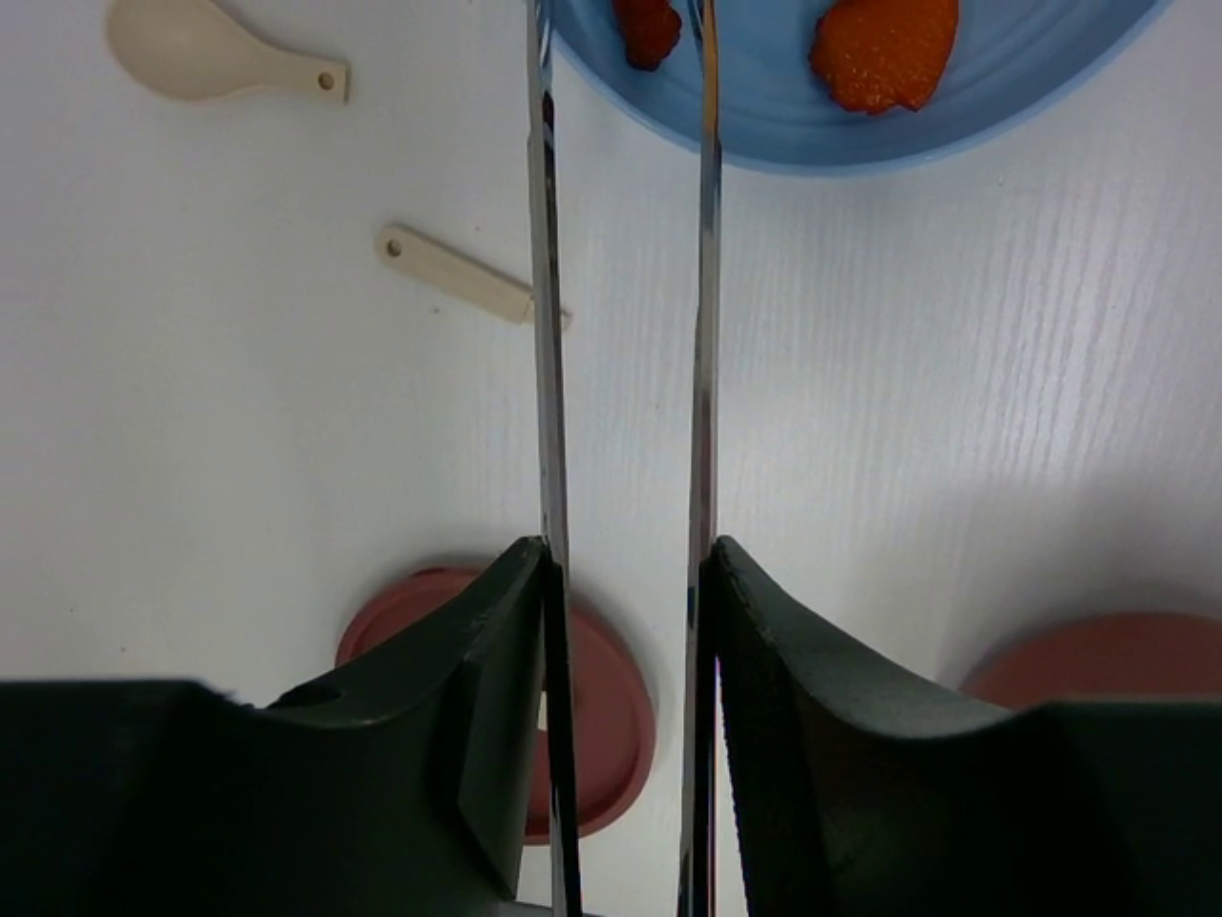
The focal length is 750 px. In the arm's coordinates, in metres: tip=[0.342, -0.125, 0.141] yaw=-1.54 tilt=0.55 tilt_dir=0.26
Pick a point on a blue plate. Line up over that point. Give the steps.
Blue plate: pixel (1024, 52)
Spot straight below the gripper: (678, 397)
Gap right in the image ≈ 0.095 m
Gap up in the image ≈ 0.105 m
Image right, in the arm's axes = (cos(yaw), sin(yaw)) = (cos(-1.54), sin(-1.54)) = (0.031, -1.000)
Image up, in the arm's axes = (-sin(yaw), cos(yaw)) = (1.000, 0.031)
Move = gap right * image right + gap up * image up = 0.095 * (0.031, -1.000) + 0.105 * (1.000, 0.031) = (0.108, -0.092) m
Goal = tip + move = (0.342, -0.125) + (0.108, -0.092) = (0.450, -0.217) m
Distance to move = sqrt(0.108^2 + (-0.092)^2) = 0.142 m
Lined up before moving (within 0.02 m)? 0.142 >= 0.02, so no
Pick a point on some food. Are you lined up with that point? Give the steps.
Food: pixel (881, 52)
Spot straight below the gripper: (678, 397)
Gap right in the image ≈ 0.056 m
Gap up in the image ≈ 0.105 m
Image right, in the arm's axes = (cos(yaw), sin(yaw)) = (cos(-1.54), sin(-1.54)) = (0.031, -1.000)
Image up, in the arm's axes = (-sin(yaw), cos(yaw)) = (1.000, 0.031)
Move = gap right * image right + gap up * image up = 0.056 * (0.031, -1.000) + 0.105 * (1.000, 0.031) = (0.107, -0.053) m
Goal = tip + move = (0.342, -0.125) + (0.107, -0.053) = (0.449, -0.178) m
Distance to move = sqrt(0.107^2 + (-0.053)^2) = 0.119 m
Lined up (within 0.02 m)? 0.119 >= 0.02, so no
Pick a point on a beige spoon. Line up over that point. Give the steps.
Beige spoon: pixel (180, 48)
Spot straight below the gripper: (678, 397)
Gap right in the image ≈ -0.162 m
Gap up in the image ≈ 0.116 m
Image right, in the arm's axes = (cos(yaw), sin(yaw)) = (cos(-1.54), sin(-1.54)) = (0.031, -1.000)
Image up, in the arm's axes = (-sin(yaw), cos(yaw)) = (1.000, 0.031)
Move = gap right * image right + gap up * image up = -0.162 * (0.031, -1.000) + 0.116 * (1.000, 0.031) = (0.111, 0.166) m
Goal = tip + move = (0.342, -0.125) + (0.111, 0.166) = (0.453, 0.041) m
Distance to move = sqrt(0.111^2 + 0.166^2) = 0.200 m
Lined up before moving (within 0.02 m)? 0.200 >= 0.02, so no
